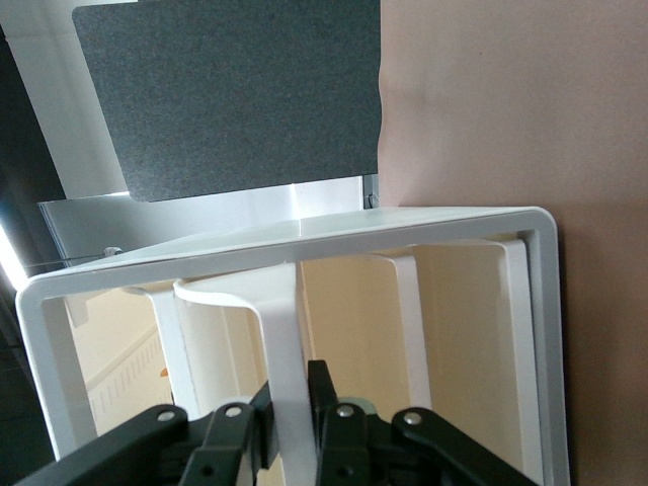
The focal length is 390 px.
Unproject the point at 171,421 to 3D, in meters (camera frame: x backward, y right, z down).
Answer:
(-0.109, -0.043, 0.049)

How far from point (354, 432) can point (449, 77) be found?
32.6 cm

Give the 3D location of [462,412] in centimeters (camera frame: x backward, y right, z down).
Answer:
(-29.7, 10.3, 12.6)

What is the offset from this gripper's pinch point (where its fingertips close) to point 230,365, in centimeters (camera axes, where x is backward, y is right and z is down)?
(-5.6, -4.4, 0.4)

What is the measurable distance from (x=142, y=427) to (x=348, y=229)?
0.151 metres

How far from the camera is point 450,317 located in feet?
0.906

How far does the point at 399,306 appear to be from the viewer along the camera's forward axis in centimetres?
24.0

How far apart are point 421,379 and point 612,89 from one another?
0.177 meters

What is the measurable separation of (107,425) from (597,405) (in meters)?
0.293

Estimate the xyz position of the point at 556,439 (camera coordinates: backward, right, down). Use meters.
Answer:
(-0.239, 0.141, 0.118)

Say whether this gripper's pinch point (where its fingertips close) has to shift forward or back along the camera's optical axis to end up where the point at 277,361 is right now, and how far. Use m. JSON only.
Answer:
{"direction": "back", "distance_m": 0.029}

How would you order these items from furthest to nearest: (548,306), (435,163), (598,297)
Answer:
(435,163) > (548,306) > (598,297)

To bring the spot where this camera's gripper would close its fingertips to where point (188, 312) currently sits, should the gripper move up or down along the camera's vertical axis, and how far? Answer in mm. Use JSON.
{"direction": "up", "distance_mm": 27}

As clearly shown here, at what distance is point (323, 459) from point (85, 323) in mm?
210

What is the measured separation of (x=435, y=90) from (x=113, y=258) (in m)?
0.316

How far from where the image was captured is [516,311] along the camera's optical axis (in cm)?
23.4

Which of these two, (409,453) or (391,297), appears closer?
(409,453)

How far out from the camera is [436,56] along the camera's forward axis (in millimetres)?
365

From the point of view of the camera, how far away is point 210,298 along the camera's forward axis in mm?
171

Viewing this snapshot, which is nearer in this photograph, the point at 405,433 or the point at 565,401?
the point at 405,433

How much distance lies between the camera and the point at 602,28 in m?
0.178

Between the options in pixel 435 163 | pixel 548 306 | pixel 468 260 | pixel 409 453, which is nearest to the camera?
pixel 409 453

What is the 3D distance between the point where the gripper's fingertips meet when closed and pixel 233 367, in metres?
0.072

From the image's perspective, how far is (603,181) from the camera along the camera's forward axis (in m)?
0.188

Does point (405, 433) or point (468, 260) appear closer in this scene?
point (405, 433)

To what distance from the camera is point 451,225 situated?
0.224 metres

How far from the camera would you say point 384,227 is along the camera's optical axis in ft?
0.744
